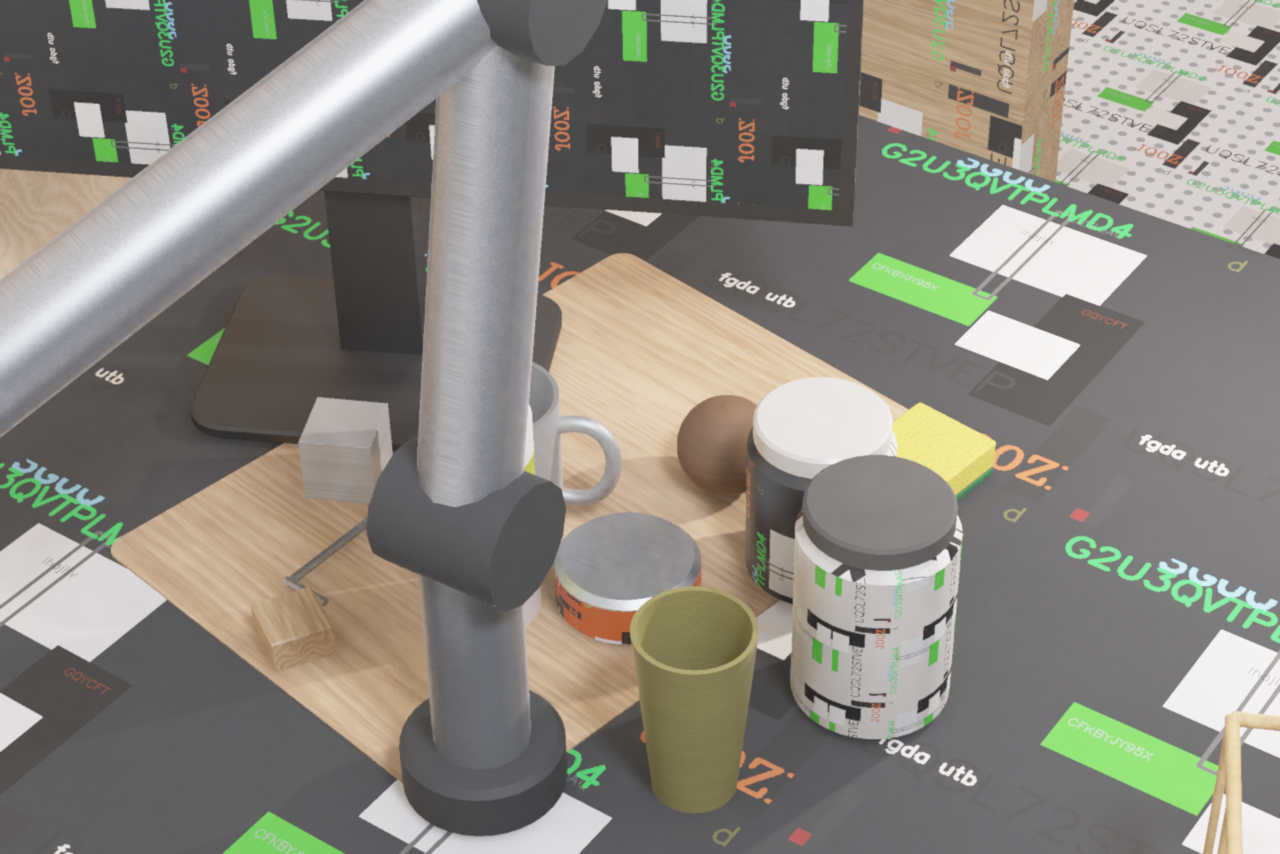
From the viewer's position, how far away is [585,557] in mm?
1488

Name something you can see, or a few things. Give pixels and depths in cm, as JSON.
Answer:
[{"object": "block", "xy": [293, 629], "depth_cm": 146.2}, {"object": "ball", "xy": [717, 444], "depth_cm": 154.3}]

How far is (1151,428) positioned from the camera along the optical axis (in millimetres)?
1632

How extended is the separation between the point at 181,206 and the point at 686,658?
0.420 m

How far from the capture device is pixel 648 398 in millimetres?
1661

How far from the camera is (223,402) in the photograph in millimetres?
1647

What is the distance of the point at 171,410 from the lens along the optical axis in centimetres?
165.9

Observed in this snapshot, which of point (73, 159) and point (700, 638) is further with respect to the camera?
point (73, 159)

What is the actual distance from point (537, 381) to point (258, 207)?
17.73 inches

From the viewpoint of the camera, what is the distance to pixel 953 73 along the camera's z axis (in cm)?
314.3

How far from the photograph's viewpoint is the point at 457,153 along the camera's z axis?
1.165 metres

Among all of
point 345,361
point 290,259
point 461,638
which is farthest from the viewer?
point 290,259

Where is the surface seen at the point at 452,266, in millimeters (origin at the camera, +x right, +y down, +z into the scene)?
(-86, -74, 1192)

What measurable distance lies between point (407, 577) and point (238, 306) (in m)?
0.293

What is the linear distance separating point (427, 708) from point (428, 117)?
376 millimetres

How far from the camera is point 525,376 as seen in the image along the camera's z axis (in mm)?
1232

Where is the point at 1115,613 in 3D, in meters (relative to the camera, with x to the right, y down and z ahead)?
(0.275, 0.108, 1.498)

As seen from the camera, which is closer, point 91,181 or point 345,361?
point 345,361
